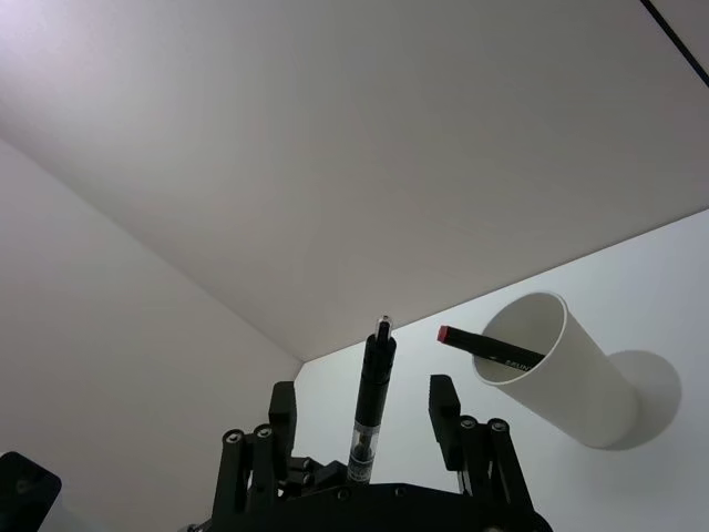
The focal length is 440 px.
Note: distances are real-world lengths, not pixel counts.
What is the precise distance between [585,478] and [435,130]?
0.364 meters

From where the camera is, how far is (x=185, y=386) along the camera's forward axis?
90.1 cm

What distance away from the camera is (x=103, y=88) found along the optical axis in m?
0.657

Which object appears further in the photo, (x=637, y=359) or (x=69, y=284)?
(x=69, y=284)

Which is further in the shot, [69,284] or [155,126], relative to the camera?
[69,284]

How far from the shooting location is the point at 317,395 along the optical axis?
0.878m

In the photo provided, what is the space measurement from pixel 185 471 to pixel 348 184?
2.173ft

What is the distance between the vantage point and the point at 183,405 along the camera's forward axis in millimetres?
888

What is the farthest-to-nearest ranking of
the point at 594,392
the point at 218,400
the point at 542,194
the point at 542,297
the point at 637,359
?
the point at 218,400
the point at 542,194
the point at 637,359
the point at 542,297
the point at 594,392

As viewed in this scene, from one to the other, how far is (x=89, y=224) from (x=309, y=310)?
0.486 meters

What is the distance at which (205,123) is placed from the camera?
62.6 centimetres

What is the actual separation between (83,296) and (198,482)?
1.418 feet

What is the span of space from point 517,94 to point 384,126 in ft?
0.497

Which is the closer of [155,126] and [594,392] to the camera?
[594,392]

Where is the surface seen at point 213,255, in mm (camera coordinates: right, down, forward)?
(-283, -23, 891)

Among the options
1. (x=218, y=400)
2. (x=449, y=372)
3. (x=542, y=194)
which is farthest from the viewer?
(x=218, y=400)

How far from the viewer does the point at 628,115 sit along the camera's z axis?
393mm

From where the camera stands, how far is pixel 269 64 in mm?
514

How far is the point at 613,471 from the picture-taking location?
0.338 m

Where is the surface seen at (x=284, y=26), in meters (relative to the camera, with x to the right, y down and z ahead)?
(-0.073, -0.261, 0.471)

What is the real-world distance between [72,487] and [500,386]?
0.795 m

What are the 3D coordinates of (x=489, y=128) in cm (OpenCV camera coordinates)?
(14.4, -14.6, 45.7)

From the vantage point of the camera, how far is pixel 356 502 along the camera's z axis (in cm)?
11.6
